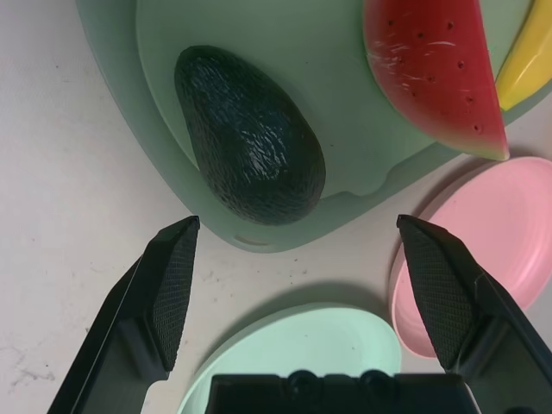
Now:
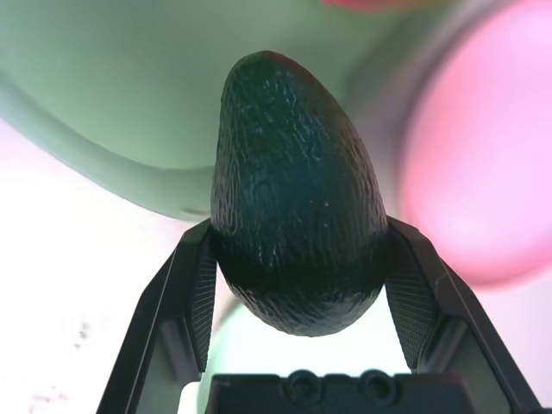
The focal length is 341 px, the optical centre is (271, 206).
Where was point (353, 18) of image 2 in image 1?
[408, 129]
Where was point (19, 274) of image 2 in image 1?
[51, 255]
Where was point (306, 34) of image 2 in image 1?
[373, 129]
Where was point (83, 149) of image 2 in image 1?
[162, 162]
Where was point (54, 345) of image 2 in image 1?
[54, 330]
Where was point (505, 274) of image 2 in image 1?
hidden
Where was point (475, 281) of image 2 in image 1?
[425, 353]
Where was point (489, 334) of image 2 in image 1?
on the gripper
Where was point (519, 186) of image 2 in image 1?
hidden
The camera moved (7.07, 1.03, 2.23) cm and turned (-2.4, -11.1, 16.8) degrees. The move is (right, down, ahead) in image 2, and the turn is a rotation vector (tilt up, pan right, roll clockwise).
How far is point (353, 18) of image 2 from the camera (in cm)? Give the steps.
In image 1: (408, 129)
Lens distortion: small
With the camera's turn undone = (408, 129) rotated by (2.4, 11.1, -16.8) degrees = (459, 55)
Disparity in x = 459 - 353 = 106 px
Pixels from centre = 459 - 271 = 188 px
Depth = (focal length × move right - pixels from centre × move ahead) / disparity = (341 × 7.07 - 188 × 2.23) / 106 = (2410.87 - 419.24) / 106 = 1991.63 / 106 = 18.8 cm
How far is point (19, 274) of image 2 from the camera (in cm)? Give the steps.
In image 1: (51, 255)
Lens distortion: small
With the camera's turn undone = (51, 255) rotated by (2.4, 11.1, -16.8) degrees = (154, 283)
Disparity in x = 154 - 19 = 135 px
Pixels from centre = 154 - 271 = -117 px
Depth = (focal length × move right - pixels from centre × move ahead) / disparity = (341 × 7.07 - (-117) × 2.23) / 135 = (2410.87 - (-260.91)) / 135 = 2671.78 / 135 = 19.8 cm
